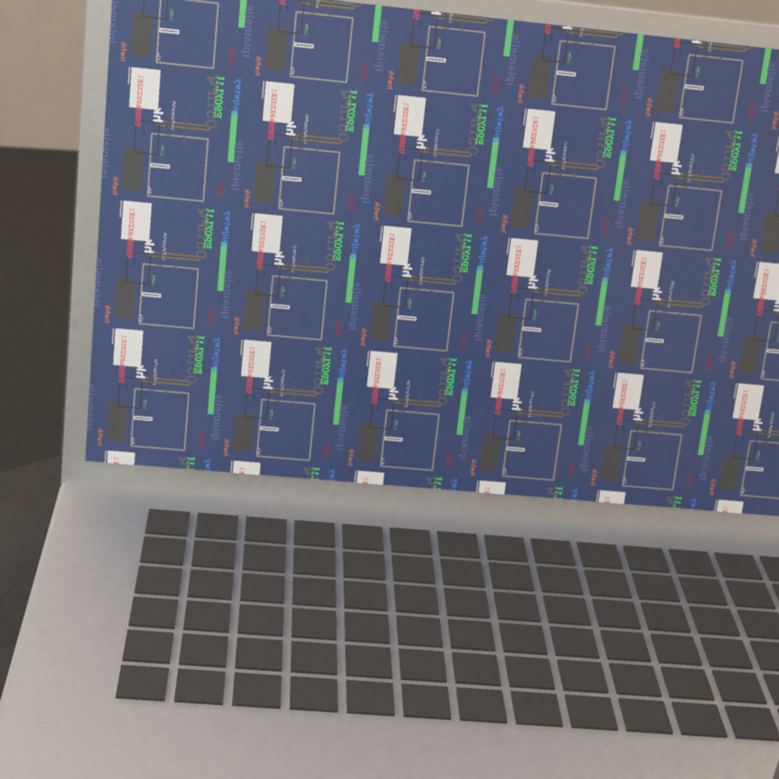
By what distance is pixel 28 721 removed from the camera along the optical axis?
47.3 centimetres

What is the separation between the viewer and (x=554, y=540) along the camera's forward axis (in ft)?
1.967

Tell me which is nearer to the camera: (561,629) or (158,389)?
(561,629)

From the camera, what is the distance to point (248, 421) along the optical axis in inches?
23.43

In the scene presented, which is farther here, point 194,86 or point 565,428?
point 565,428

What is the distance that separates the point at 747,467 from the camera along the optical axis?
2.018 ft

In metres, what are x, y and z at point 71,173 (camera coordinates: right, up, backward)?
(-0.679, 0.461, -3.183)

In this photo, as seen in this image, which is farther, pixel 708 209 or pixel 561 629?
pixel 708 209

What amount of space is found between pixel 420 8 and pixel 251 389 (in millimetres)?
161

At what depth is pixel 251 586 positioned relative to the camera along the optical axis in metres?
0.548

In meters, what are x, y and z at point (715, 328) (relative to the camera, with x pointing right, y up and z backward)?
(0.131, 0.025, -0.599)

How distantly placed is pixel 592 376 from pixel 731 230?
79 millimetres

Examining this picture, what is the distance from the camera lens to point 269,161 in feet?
1.867

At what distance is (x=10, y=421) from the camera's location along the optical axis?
7.448ft

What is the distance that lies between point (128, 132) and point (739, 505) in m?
0.289

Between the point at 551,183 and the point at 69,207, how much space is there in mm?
2559

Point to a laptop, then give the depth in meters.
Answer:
(414, 400), 0.598 meters

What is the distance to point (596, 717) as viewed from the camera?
19.95 inches
